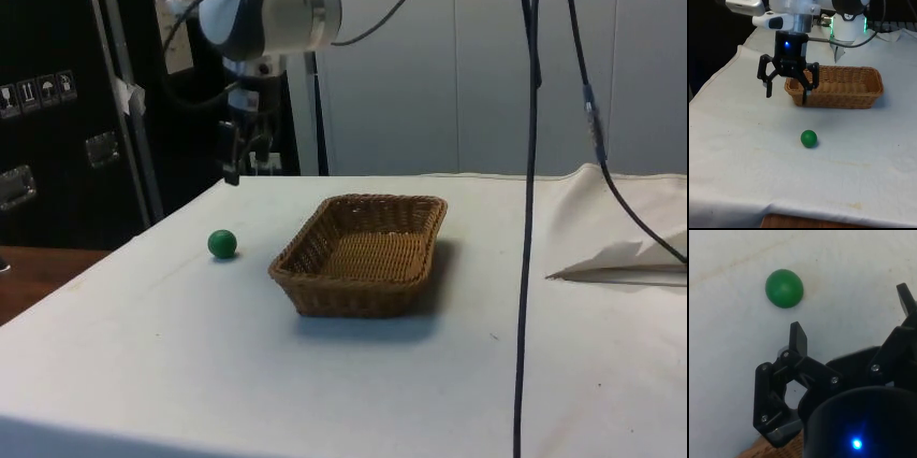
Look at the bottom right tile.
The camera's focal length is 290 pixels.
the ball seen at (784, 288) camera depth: 31.6 centimeters
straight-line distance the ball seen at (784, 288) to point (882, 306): 12.6 centimeters
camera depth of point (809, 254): 33.8 centimeters
